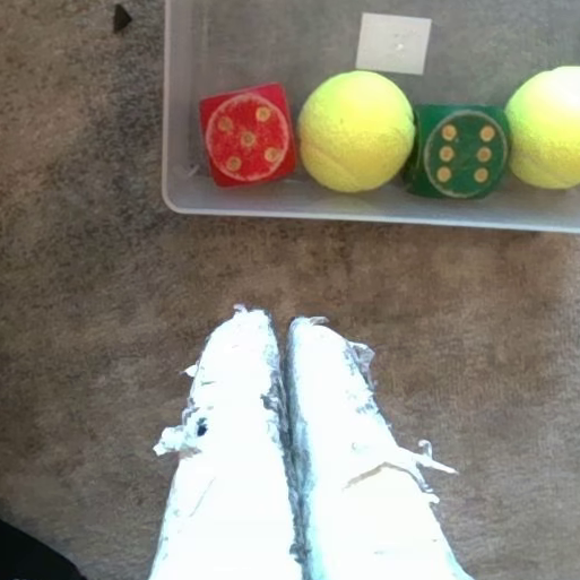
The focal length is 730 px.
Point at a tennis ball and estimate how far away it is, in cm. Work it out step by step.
Pixel: (356, 115)
Opposite edges: (356, 71), (356, 191)
Size in pixels = 191 - 71 = 120 px
Actual size ≈ 6.2 cm
Distance = focal length * actual size / size in pixels = 730 * 6.2 / 120 = 37.7 cm
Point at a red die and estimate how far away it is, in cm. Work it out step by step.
Pixel: (245, 121)
Opposite edges: (239, 91), (258, 182)
Size in pixels = sqrt((258 - 239)^2 + (182 - 91)^2) = 93 px
Actual size ≈ 4.9 cm
Distance = focal length * actual size / size in pixels = 730 * 4.9 / 93 = 38.5 cm
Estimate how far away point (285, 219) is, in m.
0.46
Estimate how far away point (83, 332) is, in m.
0.49
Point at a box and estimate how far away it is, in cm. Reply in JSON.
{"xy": [261, 27], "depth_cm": 42.3}
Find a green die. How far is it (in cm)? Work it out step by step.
Pixel: (462, 132)
Opposite edges: (414, 150), (508, 153)
Size in pixels = sqrt((508 - 414)^2 + (153 - 150)^2) = 94 px
Actual size ≈ 5.2 cm
Distance = focal length * actual size / size in pixels = 730 * 5.2 / 94 = 40.4 cm
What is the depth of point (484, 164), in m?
0.40
